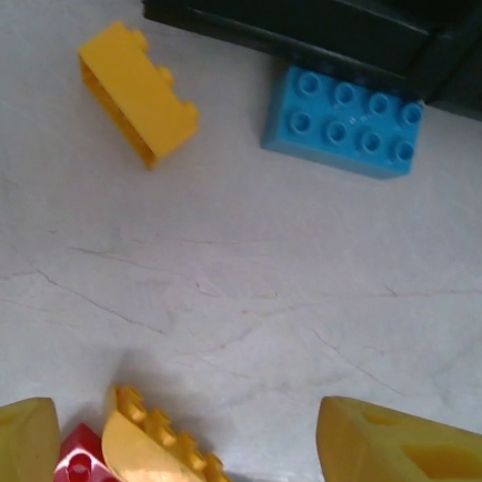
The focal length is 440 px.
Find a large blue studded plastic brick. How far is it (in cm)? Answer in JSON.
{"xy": [341, 124], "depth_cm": 18.0}
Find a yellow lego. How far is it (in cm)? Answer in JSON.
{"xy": [134, 89], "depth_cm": 15.6}
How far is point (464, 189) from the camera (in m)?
0.217
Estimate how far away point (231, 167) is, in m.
0.196
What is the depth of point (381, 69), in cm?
17.1
